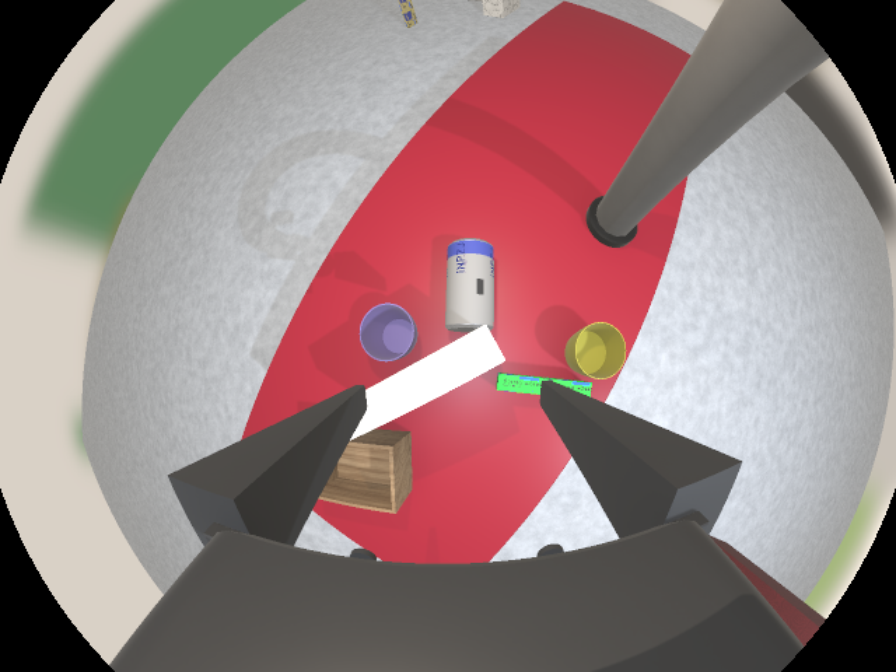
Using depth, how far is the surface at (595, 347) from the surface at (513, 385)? approximately 0.142 meters
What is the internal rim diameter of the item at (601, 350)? approximately 0.070 meters
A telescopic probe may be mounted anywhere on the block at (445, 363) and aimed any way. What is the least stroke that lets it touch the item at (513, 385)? approximately 0.012 meters
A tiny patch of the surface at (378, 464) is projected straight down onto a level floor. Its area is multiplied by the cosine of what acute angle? approximately 0 degrees
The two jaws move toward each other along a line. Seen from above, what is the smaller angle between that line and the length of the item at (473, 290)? approximately 87 degrees
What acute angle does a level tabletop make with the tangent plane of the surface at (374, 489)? approximately 88 degrees
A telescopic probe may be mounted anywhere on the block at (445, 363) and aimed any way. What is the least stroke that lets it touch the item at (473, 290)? approximately 0.009 meters
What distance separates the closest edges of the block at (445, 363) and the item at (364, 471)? approximately 0.020 meters
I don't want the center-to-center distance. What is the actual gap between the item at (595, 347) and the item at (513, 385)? approximately 0.006 meters
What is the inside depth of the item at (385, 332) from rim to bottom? approximately 0.056 meters
